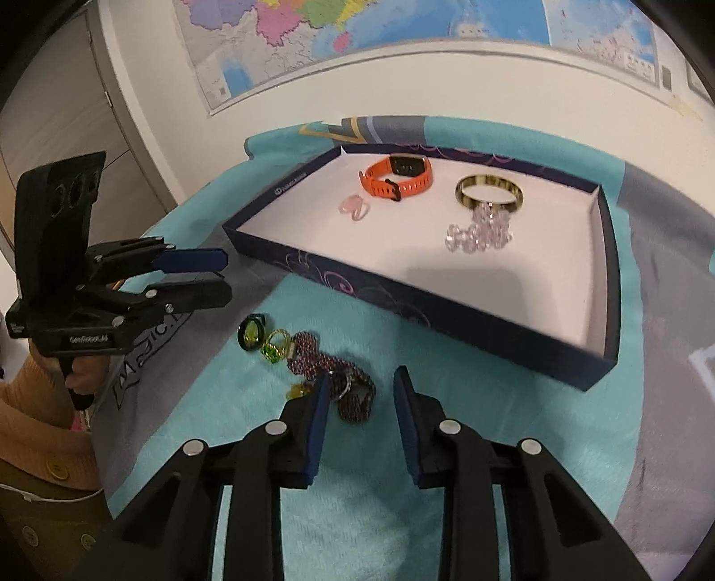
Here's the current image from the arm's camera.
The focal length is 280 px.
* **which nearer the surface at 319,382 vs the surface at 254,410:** surface at 319,382
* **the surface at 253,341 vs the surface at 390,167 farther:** surface at 390,167
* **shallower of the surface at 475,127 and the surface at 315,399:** surface at 315,399
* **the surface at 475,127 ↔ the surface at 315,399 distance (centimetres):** 33.4
